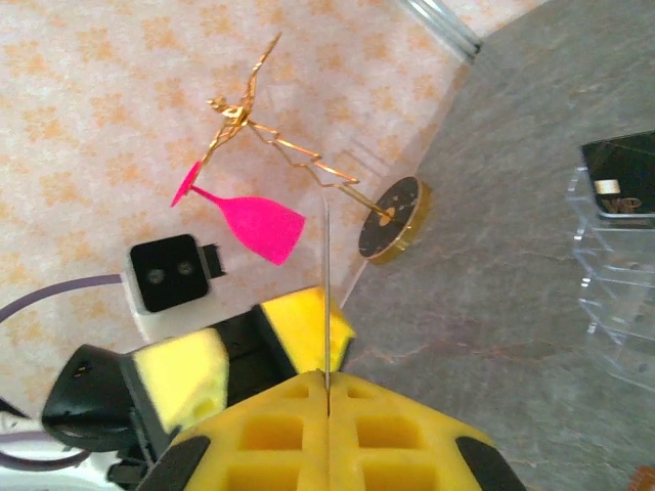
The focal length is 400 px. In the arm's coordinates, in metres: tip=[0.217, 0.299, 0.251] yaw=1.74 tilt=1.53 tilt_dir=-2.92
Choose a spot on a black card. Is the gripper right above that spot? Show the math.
Black card: at (624, 179)
Going straight down, the gripper lands: below the image
Offset right in the image ≈ 0.094 m
Offset up in the image ≈ 0.146 m
Image right, in the arm's axes = (cos(yaw), sin(yaw)) = (cos(1.74), sin(1.74)) = (-0.168, 0.986)
Image up, in the arm's axes = (-sin(yaw), cos(yaw)) = (-0.986, -0.168)
Move = offset right * image right + offset up * image up = 0.094 * (-0.168, 0.986) + 0.146 * (-0.986, -0.168) = (-0.160, 0.068) m
Target = tip + move = (0.217, 0.299) + (-0.160, 0.068) = (0.057, 0.367) m
Length of the move = sqrt((-0.160)^2 + 0.068^2) = 0.174 m
Lined up (within 0.02 m)? 0.174 >= 0.02, so no
